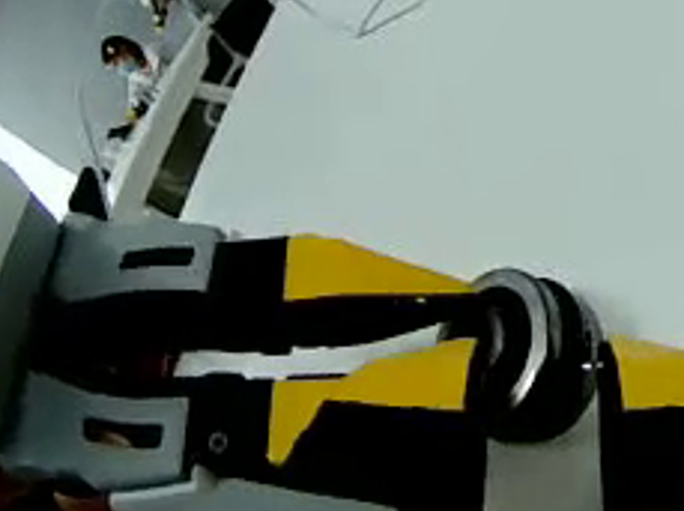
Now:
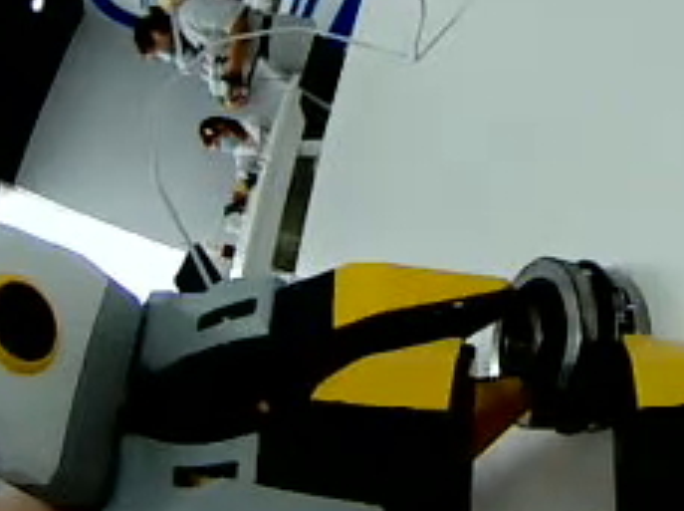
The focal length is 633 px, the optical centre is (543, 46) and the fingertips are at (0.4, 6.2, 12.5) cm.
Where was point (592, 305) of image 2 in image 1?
[558, 323]
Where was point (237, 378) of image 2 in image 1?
[162, 331]
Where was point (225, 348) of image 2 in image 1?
[153, 295]
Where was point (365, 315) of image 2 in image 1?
[324, 293]
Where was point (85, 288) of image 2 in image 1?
[7, 203]
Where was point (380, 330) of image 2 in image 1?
[335, 311]
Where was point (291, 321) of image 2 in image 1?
[231, 281]
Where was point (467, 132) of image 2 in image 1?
[411, 125]
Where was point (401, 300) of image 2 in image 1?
[364, 285]
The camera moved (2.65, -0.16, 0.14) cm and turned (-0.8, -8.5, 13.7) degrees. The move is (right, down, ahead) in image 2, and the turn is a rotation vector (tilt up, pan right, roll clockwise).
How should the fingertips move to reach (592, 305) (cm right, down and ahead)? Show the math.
In image 1: (558, 323)
Lens distortion: significant, but it mostly cancels in the depth
Corrected for the turn = (558, 323) rotated by (0.8, 8.5, -13.7) degrees = (718, 296)
Shift in x = 718 - 592 = 126 px
Pixels from centre = 718 - 543 = 175 px
Depth = (focal length * move right - pixels from centre * move ahead) / shift = (633 * 2.65 - 175 * 0.14) / 126 = (1677.45 - 24.5) / 126 = 1652.95 / 126 = 13.1 cm
Right of the camera: about 1.1 cm
Down from the camera: about 5.8 cm
From the fingertips = (right, down, depth) - fingertips = (1.1, 5.8, 13.1) - (0.4, 6.2, 12.5) = (0.7, -0.4, 0.6) cm
Between the fingers? maybe
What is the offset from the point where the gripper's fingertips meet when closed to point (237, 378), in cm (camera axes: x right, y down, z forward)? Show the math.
In image 1: (162, 331)
Lens distortion: significant, but it mostly cancels in the depth
Corrected for the turn = (162, 331) rotated by (0.8, 8.5, -13.7) degrees = (351, 368)
Shift in x = 351 - 237 = 114 px
Pixels from centre = 351 - 543 = -192 px
Depth = (focal length * move right - pixels from centre * move ahead) / shift = (633 * 2.65 - (-192) * 0.14) / 114 = (1677.45 - (-26.88)) / 114 = 1704.33 / 114 = 15.0 cm
Right of the camera: about -8.9 cm
Down from the camera: about 9.6 cm
From the fingertips = (right, down, depth) - fingertips = (-8.9, 9.6, 15.0) - (0.4, 6.2, 12.5) = (-9.3, 3.4, 2.5) cm
Between the fingers? no
